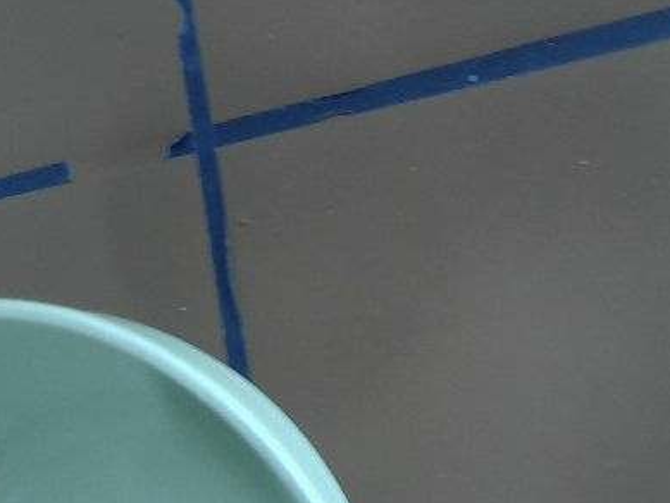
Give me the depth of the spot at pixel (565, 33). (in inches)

The z-distance from the camera to the spot at pixel (565, 33) is 10.5 inches.

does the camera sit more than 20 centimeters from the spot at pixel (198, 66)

Yes.

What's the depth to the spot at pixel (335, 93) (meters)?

In this image, the depth of the spot at pixel (335, 93) is roughly 0.299 meters.

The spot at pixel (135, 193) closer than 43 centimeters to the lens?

Yes.

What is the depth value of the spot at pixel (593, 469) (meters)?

Looking through the camera, the spot at pixel (593, 469) is about 0.269 meters away.

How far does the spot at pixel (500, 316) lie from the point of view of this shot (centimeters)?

The spot at pixel (500, 316) appears at a camera distance of 28.0 centimeters.

